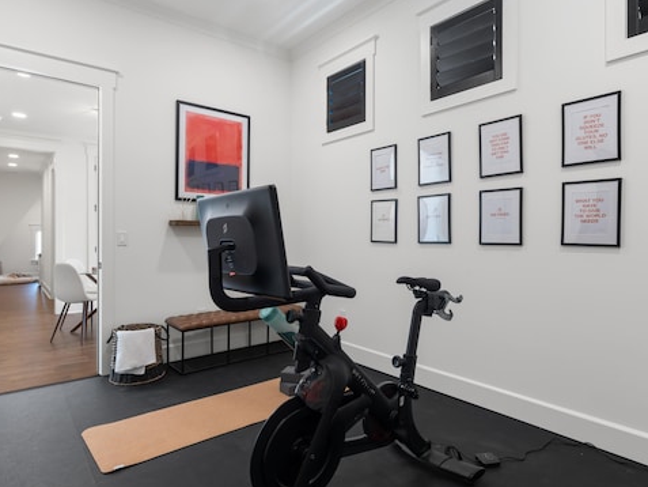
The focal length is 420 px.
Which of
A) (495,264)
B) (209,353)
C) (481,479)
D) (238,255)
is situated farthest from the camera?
(209,353)

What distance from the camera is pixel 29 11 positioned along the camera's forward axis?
3.20 metres

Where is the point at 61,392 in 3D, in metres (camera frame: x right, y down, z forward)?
(-1.99, 1.12, 3.23)

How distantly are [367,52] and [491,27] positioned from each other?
125 cm

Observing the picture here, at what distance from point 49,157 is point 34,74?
5373mm

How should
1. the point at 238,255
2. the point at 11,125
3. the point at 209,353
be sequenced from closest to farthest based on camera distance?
the point at 238,255 < the point at 209,353 < the point at 11,125

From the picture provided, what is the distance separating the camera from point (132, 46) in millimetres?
3687

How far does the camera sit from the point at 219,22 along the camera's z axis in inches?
161

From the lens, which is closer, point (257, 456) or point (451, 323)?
point (257, 456)

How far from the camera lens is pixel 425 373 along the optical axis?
3.28 meters

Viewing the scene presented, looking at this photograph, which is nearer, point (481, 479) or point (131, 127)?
point (481, 479)

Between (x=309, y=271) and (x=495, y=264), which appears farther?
(x=495, y=264)

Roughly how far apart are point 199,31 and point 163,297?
260 centimetres

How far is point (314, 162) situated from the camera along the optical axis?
4466 mm

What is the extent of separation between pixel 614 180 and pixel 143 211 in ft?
11.8

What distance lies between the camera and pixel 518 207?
8.82 ft

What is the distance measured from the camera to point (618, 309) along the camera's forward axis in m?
2.26

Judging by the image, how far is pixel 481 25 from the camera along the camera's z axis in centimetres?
285

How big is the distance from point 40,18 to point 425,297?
360 cm

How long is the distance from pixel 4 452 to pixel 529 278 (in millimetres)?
3214

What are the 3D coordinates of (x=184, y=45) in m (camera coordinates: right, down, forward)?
(-1.34, -1.90, 3.96)

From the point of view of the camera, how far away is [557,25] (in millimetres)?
2469

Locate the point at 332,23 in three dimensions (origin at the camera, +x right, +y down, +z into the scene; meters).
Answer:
(0.08, -2.20, 4.09)
